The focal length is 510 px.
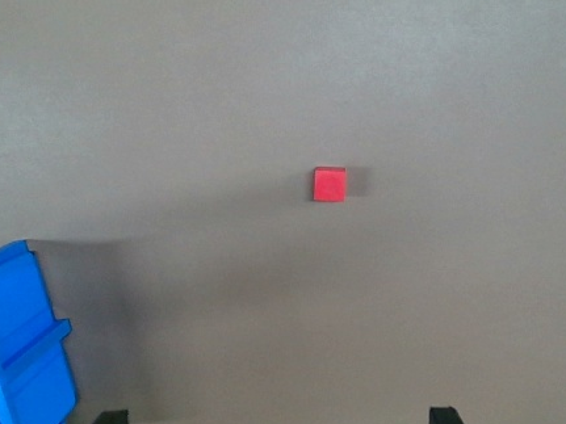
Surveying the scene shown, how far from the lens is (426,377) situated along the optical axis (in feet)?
2.149

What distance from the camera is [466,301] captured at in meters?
0.627

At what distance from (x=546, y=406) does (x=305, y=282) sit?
366mm

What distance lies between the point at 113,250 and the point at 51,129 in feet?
0.541

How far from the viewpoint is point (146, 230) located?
65.4 centimetres

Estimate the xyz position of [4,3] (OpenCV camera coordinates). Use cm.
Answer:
(-32.1, -24.1, 61.5)

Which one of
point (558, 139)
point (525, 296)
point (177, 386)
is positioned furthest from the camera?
point (177, 386)

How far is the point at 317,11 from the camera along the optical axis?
1.891 feet

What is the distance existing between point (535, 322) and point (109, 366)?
56.9 cm

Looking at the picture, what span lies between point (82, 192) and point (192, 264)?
0.538 feet

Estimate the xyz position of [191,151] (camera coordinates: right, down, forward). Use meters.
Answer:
(-0.110, -0.073, 0.627)

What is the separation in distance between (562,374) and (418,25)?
1.570 ft

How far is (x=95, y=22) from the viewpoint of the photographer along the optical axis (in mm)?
608

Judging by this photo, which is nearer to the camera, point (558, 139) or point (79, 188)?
point (558, 139)

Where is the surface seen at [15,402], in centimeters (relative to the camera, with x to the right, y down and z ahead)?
(-29.8, 21.2, 57.1)

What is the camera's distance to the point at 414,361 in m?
0.652

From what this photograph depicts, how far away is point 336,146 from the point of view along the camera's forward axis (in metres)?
0.606

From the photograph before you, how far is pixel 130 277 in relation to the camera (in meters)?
0.671

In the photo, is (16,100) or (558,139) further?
(16,100)

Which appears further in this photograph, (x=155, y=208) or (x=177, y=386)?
(x=177, y=386)

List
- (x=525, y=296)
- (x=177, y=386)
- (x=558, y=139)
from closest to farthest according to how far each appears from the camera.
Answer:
(x=558, y=139) < (x=525, y=296) < (x=177, y=386)

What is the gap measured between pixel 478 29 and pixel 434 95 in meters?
0.084

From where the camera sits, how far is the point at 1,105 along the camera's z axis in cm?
64.1
